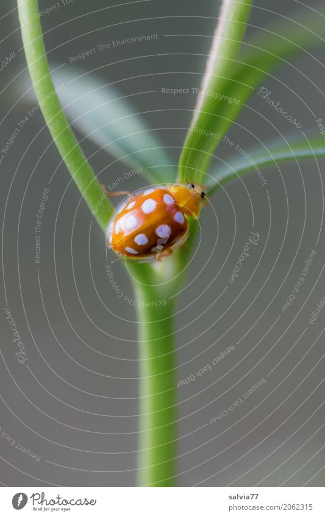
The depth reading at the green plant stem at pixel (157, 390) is 41 mm.
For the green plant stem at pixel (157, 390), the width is 2 mm.
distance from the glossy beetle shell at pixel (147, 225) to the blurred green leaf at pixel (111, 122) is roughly 7 mm
